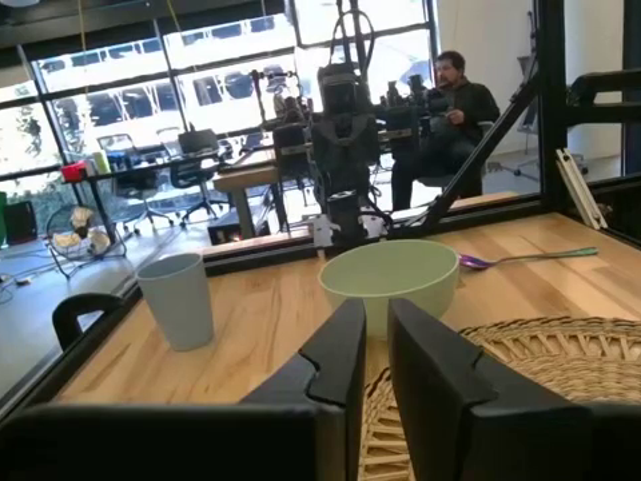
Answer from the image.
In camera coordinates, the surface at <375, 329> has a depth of 43 cm.
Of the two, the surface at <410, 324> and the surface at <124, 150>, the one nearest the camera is the surface at <410, 324>.
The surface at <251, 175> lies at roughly 209 cm from the camera.
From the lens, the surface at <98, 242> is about 434 cm away.
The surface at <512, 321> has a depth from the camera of 45 cm.
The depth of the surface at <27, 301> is 368 cm.
